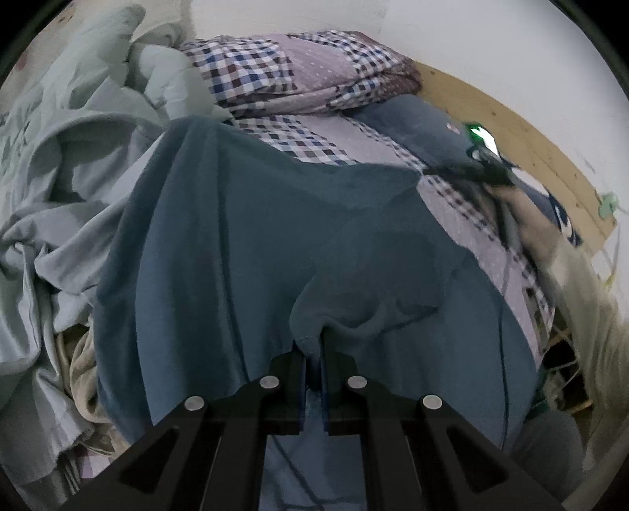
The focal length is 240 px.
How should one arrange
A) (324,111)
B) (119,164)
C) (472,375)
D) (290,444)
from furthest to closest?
(324,111), (472,375), (119,164), (290,444)

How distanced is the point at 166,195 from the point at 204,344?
110mm

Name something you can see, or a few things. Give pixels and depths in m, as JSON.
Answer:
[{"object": "folded checked quilt", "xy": [299, 67], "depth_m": 0.526}, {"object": "teal garment", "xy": [244, 244], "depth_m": 0.194}]

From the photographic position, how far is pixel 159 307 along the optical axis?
5.22 inches

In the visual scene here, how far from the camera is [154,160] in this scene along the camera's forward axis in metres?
0.142

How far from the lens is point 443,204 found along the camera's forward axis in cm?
55.6

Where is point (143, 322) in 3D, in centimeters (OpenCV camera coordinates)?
(-10.8, 3.2, 12.8)

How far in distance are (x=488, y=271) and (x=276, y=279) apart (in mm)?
450

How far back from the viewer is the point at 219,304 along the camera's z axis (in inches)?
6.68

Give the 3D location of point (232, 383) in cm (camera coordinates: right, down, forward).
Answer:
(-5.8, 8.3, 16.3)

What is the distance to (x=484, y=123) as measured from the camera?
25.95 inches

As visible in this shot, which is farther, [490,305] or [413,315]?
[490,305]

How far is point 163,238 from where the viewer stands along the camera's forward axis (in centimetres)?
14.2

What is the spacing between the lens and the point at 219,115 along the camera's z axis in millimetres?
356

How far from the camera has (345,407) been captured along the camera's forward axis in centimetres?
7.2

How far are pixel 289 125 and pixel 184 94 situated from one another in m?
0.415

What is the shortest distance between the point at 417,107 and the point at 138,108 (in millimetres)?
961

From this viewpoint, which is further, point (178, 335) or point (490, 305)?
point (490, 305)
